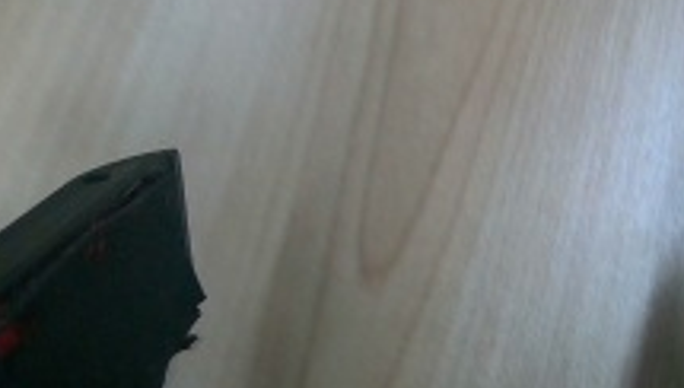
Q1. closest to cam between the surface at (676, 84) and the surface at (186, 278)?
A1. surface at (186, 278)

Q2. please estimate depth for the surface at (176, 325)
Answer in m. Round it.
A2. 0.08

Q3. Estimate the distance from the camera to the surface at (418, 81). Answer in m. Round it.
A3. 0.13

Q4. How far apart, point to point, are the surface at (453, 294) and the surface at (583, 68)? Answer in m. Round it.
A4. 0.05

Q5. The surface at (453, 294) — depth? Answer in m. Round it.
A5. 0.12

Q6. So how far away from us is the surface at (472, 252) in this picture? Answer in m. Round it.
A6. 0.12

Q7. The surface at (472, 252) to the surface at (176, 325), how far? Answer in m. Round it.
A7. 0.05

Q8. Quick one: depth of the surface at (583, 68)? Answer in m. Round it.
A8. 0.12

